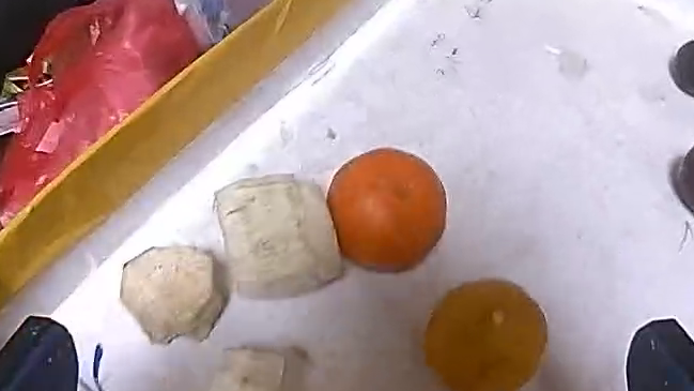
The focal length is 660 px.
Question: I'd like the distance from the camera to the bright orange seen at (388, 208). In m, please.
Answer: Roughly 0.179 metres.

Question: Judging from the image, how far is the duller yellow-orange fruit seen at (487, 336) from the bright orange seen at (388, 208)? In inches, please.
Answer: Roughly 1.8 inches.

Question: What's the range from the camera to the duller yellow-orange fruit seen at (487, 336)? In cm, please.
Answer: Roughly 15.6 centimetres.

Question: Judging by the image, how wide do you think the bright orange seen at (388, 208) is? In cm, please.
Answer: Roughly 3.4 centimetres.

